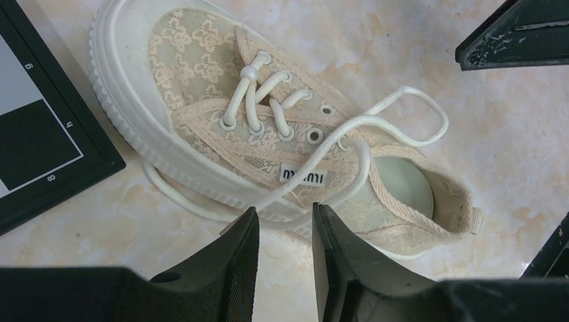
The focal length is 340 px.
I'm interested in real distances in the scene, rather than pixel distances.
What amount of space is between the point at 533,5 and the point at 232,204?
0.723 feet

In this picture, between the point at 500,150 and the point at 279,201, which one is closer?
the point at 279,201

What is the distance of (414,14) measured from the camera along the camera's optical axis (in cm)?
33.0

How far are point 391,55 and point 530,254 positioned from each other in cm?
24.2

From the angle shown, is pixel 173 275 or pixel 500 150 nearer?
pixel 173 275

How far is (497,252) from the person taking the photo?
313 mm

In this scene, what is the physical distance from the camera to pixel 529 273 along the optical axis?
0.328 m

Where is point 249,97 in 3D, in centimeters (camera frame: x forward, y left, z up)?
(18.4, 1.9, 3.4)

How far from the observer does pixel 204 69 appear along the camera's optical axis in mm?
196

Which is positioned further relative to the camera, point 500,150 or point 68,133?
point 500,150

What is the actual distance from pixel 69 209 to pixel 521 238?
384 millimetres

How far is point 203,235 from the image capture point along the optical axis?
215 millimetres

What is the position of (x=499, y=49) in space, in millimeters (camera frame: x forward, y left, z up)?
(222, -142, 73)

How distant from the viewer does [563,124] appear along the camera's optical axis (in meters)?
0.394

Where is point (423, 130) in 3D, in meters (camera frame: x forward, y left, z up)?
(0.305, -0.125, 0.028)

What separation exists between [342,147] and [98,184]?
14.1cm

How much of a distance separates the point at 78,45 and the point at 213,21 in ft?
0.287

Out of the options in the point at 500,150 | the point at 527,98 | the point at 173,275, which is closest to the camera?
the point at 173,275

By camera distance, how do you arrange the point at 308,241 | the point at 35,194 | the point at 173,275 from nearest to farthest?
1. the point at 173,275
2. the point at 35,194
3. the point at 308,241

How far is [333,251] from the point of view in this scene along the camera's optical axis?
0.095 metres

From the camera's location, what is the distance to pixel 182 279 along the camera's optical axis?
0.225ft

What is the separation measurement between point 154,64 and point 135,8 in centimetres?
3.0

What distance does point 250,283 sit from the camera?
109 millimetres
